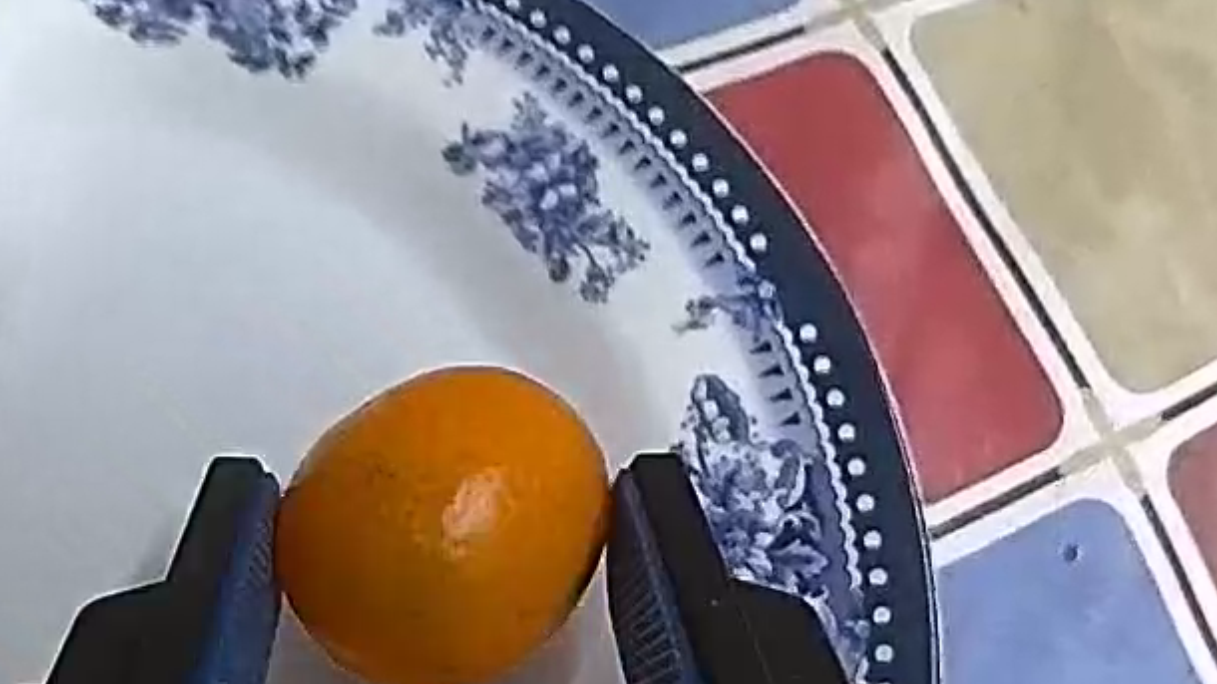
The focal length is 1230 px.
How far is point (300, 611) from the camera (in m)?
0.113
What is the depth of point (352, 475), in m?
0.110
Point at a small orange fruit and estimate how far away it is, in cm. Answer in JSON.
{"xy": [441, 529], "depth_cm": 10.5}
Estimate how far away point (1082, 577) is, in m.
0.133
